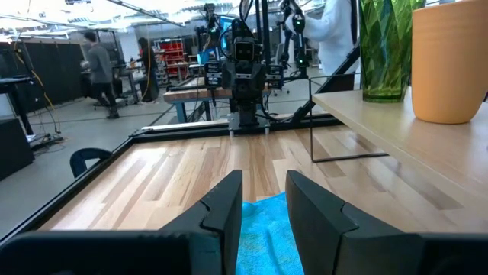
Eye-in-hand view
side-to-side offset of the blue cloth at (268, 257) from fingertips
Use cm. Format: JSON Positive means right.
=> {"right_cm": 1.7}
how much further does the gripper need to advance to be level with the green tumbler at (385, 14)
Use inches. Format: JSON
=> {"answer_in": 11.6}
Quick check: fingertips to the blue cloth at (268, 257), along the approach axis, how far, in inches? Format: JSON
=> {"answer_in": 5.1}
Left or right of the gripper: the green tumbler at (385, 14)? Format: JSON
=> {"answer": "right"}
